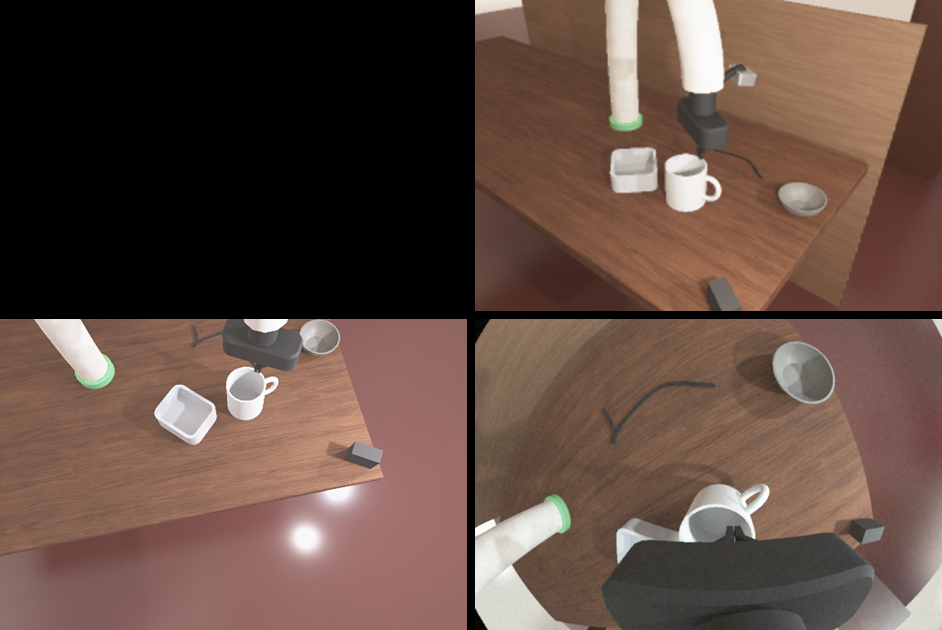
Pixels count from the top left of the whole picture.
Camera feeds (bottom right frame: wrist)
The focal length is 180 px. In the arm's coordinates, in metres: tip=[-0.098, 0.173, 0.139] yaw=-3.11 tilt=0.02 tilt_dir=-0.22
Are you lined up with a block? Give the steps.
Block: at (866, 531)
Spot straight below the gripper: (730, 496)
Offset right in the image ≈ 0.240 m
Offset up in the image ≈ -0.062 m
Image right, in the arm's axes = (cos(yaw), sin(yaw)) = (cos(-3.11), sin(-3.11)) = (-1.000, -0.032)
Image up, in the arm's axes = (-sin(yaw), cos(yaw)) = (0.032, -1.000)
Move = offset right × image right + offset up × image up = 0.240 × (-1.000, -0.032) + (-0.062) × (0.032, -1.000) = (-0.242, 0.054) m
New position = tip + move = (-0.098, 0.173) + (-0.242, 0.054) = (-0.340, 0.227) m
Length of the move = √((-0.242)² + 0.054²) = 0.248 m
Lined up (within 0.02 m)? 0.248 ≥ 0.02, so no
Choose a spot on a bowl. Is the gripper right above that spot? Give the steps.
Bowl: at (803, 373)
Spot straight below the gripper: (730, 496)
Offset right in the image ≈ 0.116 m
Offset up in the image ≈ 0.191 m
Image right, in the arm's axes = (cos(yaw), sin(yaw)) = (cos(-3.11), sin(-3.11)) = (-1.000, -0.032)
Image up, in the arm's axes = (-sin(yaw), cos(yaw)) = (0.032, -1.000)
Move = offset right × image right + offset up × image up = 0.116 × (-1.000, -0.032) + 0.191 × (0.032, -1.000) = (-0.110, -0.195) m
New position = tip + move = (-0.098, 0.173) + (-0.110, -0.195) = (-0.208, -0.022) m
Length of the move = √((-0.110)² + (-0.195)²) = 0.224 m
Lined up (within 0.02 m)? 0.224 ≥ 0.02, so no
